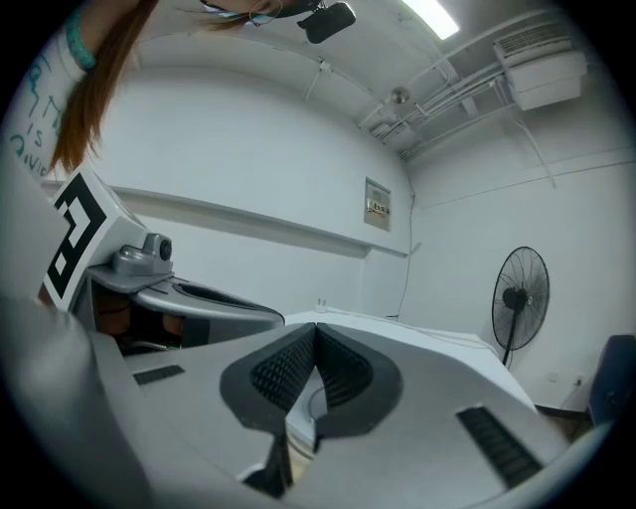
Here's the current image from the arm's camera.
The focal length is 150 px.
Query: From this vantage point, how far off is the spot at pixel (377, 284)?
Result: 1.56m
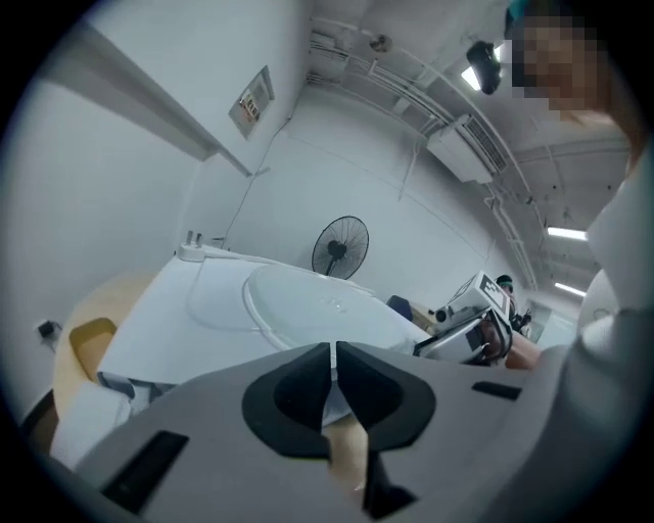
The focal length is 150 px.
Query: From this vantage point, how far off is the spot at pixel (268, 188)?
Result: 1.60m
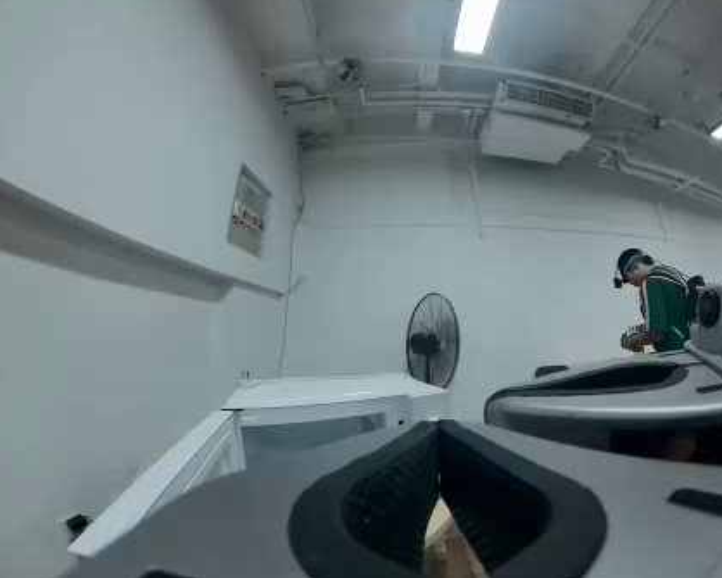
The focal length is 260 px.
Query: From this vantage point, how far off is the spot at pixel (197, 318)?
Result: 1.50m
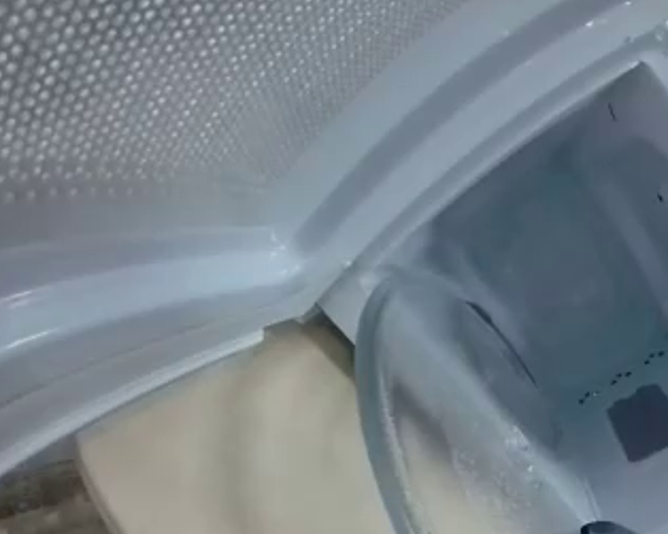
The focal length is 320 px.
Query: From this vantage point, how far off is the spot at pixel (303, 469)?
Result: 0.15m
